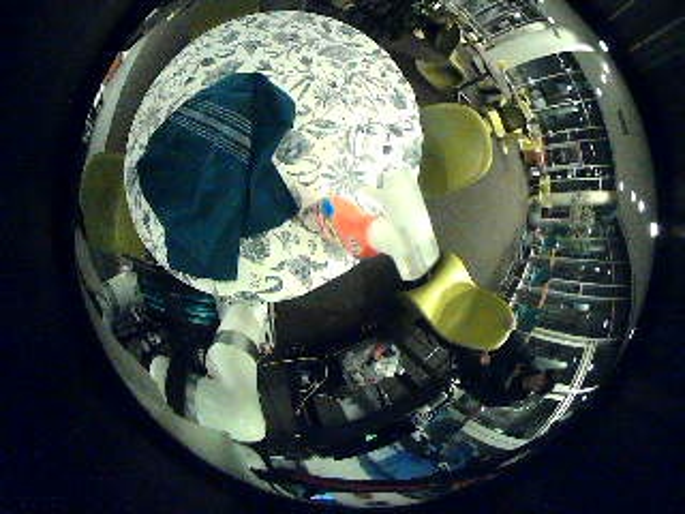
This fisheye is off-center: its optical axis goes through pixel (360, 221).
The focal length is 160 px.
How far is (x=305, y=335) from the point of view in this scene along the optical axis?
108.7 cm

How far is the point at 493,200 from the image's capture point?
237.3 centimetres

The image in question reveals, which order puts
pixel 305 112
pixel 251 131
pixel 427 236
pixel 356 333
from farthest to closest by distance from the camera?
pixel 356 333, pixel 305 112, pixel 251 131, pixel 427 236

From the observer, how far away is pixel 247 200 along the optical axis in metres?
0.26

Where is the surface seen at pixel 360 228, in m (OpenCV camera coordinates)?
(-0.004, 0.015, 0.180)

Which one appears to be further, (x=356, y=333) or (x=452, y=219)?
(x=452, y=219)

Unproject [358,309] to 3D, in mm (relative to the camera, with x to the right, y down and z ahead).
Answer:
(-52, 838, 1288)

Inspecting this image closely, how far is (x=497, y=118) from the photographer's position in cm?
161.9

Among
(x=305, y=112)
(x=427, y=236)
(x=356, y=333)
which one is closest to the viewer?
(x=427, y=236)

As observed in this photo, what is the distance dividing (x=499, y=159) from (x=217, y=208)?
4.08 meters

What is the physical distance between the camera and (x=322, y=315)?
3.788 feet

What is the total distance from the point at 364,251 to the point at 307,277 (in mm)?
228

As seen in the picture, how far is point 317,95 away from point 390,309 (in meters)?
1.69

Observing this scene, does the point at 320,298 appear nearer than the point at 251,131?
No

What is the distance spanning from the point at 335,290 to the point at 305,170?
3.663 feet

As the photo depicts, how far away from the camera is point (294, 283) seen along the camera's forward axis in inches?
12.95

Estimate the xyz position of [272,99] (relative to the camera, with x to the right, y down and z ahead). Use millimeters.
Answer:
(-183, -229, 249)

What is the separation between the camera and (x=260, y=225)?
0.29 m

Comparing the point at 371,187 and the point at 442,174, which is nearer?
the point at 371,187

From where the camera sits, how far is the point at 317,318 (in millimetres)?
1139

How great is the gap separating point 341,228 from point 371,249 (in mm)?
56

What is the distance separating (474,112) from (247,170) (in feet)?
3.09

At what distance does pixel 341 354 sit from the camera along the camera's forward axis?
1.01 metres
